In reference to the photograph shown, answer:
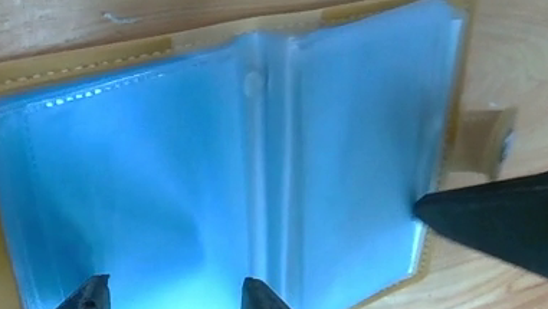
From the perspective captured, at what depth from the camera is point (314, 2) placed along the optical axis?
168 mm

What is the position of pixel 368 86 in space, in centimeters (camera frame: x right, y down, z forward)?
(2.6, -1.8, 18.3)

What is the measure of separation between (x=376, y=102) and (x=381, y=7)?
1.02 inches

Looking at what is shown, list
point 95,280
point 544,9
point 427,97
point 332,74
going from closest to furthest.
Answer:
point 95,280 < point 332,74 < point 427,97 < point 544,9

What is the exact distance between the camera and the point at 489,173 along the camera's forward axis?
21.6 centimetres

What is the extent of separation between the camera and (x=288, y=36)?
162mm

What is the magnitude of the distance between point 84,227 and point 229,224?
42 mm

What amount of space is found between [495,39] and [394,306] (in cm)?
9.9

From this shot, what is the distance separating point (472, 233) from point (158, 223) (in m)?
0.103

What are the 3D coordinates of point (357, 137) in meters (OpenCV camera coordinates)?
(0.023, -0.005, 0.186)

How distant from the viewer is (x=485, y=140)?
0.214 metres

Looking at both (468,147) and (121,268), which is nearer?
(121,268)

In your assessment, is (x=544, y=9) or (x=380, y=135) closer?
(x=380, y=135)

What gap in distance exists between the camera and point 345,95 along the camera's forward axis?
17.9 cm

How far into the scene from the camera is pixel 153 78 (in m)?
0.144

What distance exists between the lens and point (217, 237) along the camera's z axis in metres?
0.168

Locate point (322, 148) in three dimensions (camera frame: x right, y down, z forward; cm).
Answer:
(1.3, -0.1, 17.9)

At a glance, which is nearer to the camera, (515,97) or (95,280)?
(95,280)

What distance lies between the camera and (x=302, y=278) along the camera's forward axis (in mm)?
192

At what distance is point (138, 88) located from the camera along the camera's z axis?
14.3cm

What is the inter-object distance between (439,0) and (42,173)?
12.3 centimetres

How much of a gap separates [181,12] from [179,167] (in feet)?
0.122

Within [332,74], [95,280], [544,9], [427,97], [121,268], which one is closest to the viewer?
[95,280]
